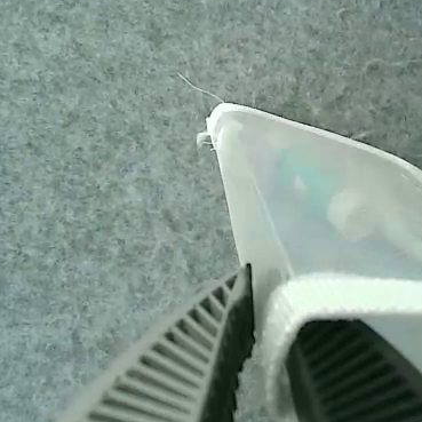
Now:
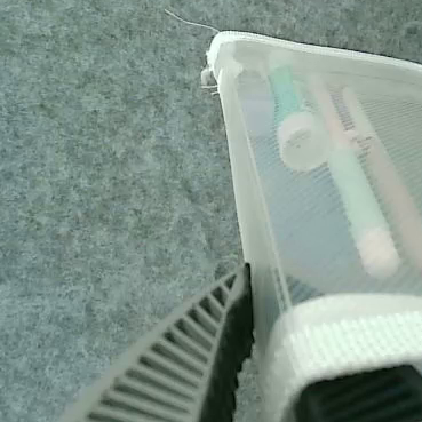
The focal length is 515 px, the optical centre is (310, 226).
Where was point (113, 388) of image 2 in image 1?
on the gripper
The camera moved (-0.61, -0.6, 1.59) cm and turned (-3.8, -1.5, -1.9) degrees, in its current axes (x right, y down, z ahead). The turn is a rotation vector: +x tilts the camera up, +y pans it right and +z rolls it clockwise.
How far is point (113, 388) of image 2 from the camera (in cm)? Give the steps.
In image 1: it moves with the camera, so can't triangulate
Depth ≈ 8.8 cm
